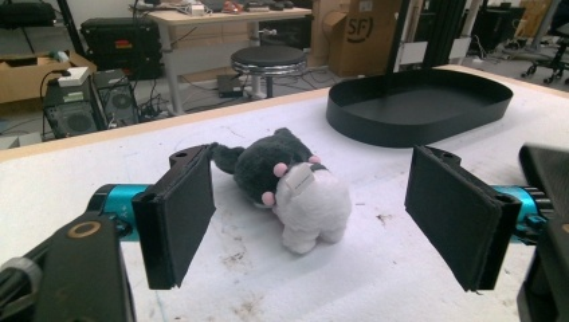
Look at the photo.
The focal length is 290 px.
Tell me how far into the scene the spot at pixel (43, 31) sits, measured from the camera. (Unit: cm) 232.3 cm
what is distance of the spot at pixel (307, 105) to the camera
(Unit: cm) 43.4 cm
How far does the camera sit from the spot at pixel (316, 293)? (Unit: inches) 7.2 in
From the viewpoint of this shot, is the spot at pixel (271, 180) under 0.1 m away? no
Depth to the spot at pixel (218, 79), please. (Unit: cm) 228.7 cm
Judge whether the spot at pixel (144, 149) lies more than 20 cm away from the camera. yes
